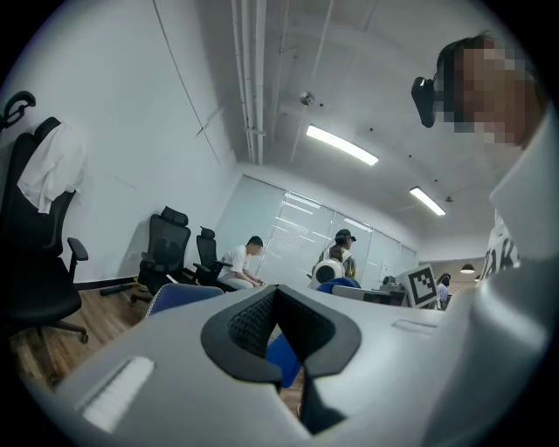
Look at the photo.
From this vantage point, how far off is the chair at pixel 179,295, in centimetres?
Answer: 38.0
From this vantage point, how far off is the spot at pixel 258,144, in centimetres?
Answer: 234.5
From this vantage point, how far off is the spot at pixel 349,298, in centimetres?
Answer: 19.1
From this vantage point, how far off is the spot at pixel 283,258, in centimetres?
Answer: 252.5
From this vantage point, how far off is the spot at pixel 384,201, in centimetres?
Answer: 309.7
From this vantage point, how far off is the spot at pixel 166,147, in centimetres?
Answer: 103.7
